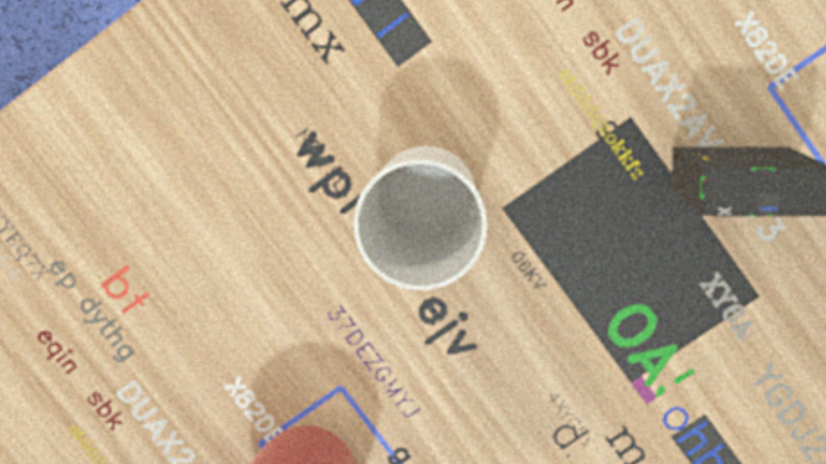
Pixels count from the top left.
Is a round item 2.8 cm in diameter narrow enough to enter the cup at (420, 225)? Yep
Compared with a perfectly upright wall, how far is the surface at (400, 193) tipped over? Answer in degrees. 90
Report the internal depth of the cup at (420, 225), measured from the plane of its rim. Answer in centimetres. 6.7
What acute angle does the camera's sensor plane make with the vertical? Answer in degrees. 77
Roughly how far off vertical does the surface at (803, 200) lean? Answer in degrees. 90
